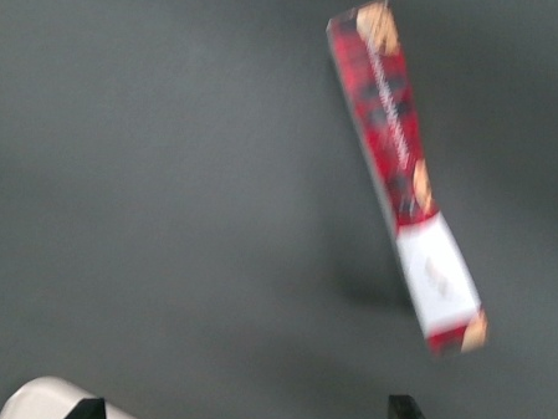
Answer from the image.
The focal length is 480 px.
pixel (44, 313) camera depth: 42.2 cm.
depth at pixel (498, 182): 38.6 cm.
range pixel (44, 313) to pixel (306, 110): 28.9 cm.
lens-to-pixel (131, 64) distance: 39.8 cm.
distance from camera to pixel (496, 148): 38.4 cm.
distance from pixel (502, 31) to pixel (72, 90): 34.4 cm.
